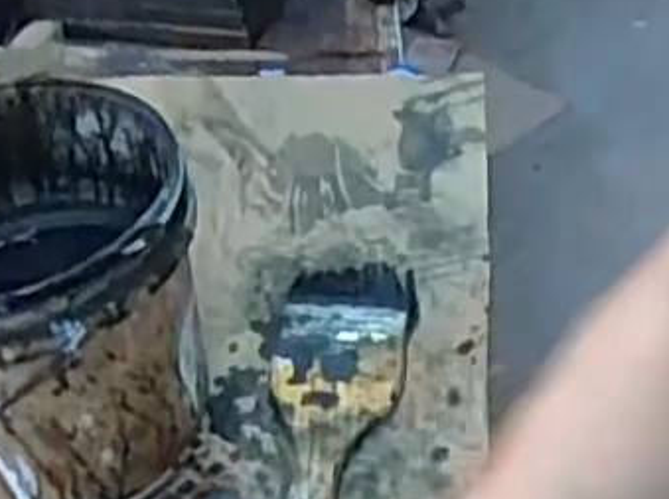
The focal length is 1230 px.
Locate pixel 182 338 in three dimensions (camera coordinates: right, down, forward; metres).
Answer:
(-0.080, 0.047, 0.657)

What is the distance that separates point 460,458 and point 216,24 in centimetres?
47.8

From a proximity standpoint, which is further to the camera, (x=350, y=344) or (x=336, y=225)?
(x=336, y=225)

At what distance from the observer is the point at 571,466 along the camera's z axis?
32.2 cm

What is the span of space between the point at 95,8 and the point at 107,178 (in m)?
0.355

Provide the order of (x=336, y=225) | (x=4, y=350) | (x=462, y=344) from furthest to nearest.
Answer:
(x=336, y=225), (x=462, y=344), (x=4, y=350)

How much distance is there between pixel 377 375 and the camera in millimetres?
698

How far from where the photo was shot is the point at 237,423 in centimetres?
69.7

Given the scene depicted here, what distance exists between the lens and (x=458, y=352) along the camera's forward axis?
2.327ft

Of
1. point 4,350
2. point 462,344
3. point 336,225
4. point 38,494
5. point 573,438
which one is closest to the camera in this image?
point 573,438

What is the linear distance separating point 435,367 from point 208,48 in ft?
1.314

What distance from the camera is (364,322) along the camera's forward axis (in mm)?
730

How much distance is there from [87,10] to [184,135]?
0.836ft

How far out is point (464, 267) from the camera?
757 millimetres

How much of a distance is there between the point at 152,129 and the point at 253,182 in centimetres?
17.2

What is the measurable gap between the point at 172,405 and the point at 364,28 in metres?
0.465

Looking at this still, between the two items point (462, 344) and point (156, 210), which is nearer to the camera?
point (156, 210)

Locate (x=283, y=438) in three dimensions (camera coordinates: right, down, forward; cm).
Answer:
(-2.8, 10.3, 67.8)

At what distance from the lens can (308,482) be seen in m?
0.649

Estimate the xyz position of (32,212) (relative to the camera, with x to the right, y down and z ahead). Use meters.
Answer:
(-0.174, -0.022, 0.720)

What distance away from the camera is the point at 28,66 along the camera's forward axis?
945mm

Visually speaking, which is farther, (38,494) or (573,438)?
(38,494)

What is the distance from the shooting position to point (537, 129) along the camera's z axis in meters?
2.084
